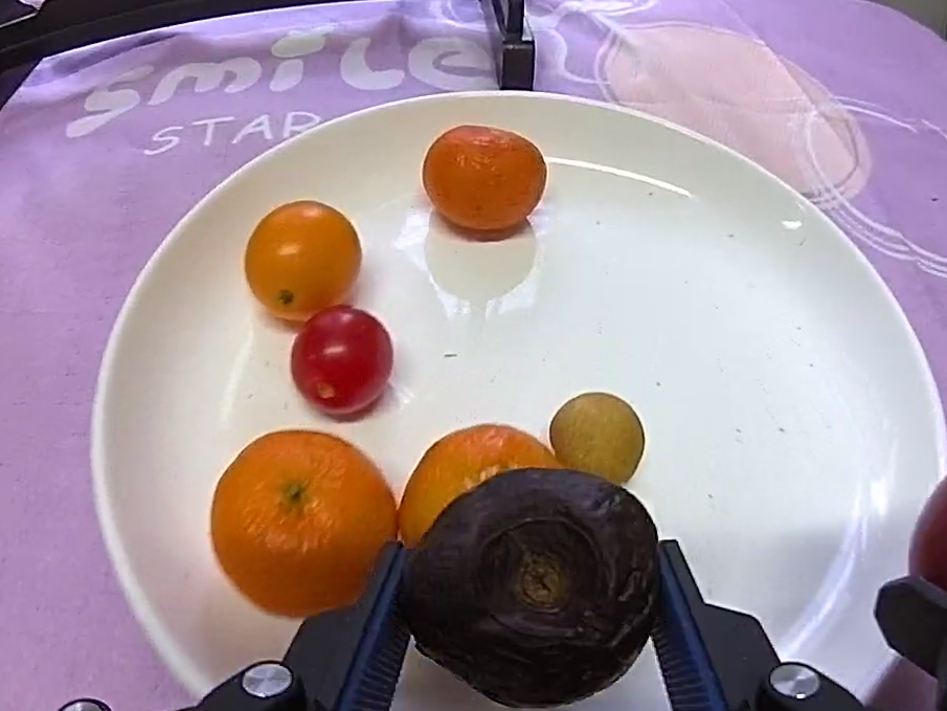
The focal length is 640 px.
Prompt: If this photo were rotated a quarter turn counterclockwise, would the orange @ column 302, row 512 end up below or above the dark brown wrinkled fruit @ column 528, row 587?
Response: below

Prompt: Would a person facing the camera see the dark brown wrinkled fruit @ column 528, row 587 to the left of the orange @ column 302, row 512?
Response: yes

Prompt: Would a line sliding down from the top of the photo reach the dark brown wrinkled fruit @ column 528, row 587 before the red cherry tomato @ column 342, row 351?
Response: no

